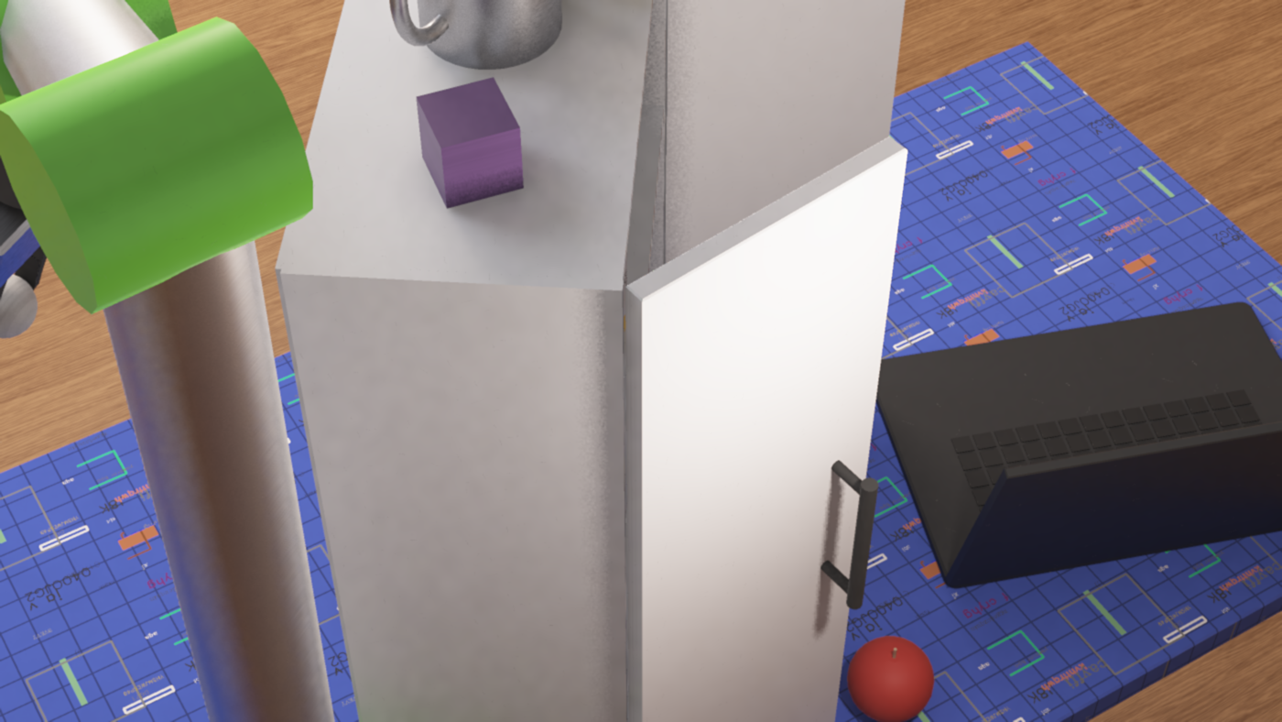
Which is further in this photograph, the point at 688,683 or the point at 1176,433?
the point at 1176,433

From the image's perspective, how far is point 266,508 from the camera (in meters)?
1.000

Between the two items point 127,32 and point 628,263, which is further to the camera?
point 628,263

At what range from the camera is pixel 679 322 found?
1092 millimetres

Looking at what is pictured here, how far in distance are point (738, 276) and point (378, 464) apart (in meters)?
0.238

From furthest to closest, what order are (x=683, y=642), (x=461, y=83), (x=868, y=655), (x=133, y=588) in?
1. (x=133, y=588)
2. (x=868, y=655)
3. (x=683, y=642)
4. (x=461, y=83)

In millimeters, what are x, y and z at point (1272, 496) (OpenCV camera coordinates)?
(491, 105, 1630)

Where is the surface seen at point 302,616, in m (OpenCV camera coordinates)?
(-0.176, 0.133, 1.091)

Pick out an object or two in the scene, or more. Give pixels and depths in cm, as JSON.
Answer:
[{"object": "block", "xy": [470, 142], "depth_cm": 107.6}]

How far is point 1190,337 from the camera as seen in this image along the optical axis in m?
1.843

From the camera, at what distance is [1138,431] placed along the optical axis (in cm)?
177.0

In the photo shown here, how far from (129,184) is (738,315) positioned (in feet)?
1.338

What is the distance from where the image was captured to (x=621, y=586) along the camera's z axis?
1.253 m

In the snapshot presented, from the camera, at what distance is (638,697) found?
133.6cm

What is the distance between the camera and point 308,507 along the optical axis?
1.733 m

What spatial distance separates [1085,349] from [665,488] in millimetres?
751

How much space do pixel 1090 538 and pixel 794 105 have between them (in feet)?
1.371

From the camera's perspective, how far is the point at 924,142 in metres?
2.031
